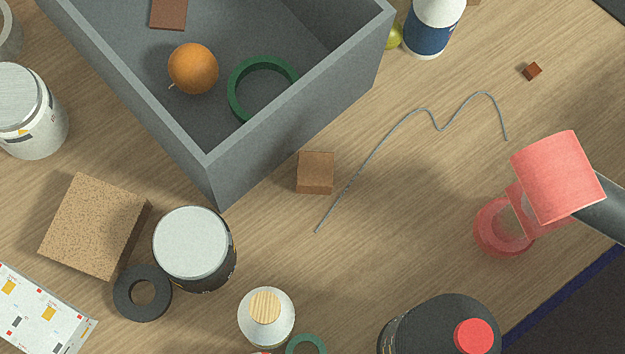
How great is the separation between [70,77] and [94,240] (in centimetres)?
23.4

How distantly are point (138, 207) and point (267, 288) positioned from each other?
0.707 feet

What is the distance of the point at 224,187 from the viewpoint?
871 mm

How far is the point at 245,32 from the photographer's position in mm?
1028

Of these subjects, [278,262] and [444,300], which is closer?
[444,300]

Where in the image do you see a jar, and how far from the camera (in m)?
[194,248], 0.832 m

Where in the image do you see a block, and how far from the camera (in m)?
(315, 172), 0.940 m

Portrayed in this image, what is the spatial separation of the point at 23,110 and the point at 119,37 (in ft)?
0.66

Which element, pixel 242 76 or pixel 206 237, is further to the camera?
pixel 242 76

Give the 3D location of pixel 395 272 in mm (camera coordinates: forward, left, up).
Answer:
(958, -103, -119)

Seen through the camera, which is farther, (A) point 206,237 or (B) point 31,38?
(B) point 31,38

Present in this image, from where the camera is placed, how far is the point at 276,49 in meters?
1.02

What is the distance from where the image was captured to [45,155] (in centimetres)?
96.4

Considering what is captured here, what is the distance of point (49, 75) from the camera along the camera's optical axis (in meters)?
1.00

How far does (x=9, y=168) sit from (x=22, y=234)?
0.285 feet

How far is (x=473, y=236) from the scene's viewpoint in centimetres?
97.4

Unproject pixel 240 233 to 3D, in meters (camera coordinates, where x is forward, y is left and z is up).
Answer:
(0.962, 0.090, -0.070)

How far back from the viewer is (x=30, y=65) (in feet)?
3.30

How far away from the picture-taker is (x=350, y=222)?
0.97 metres
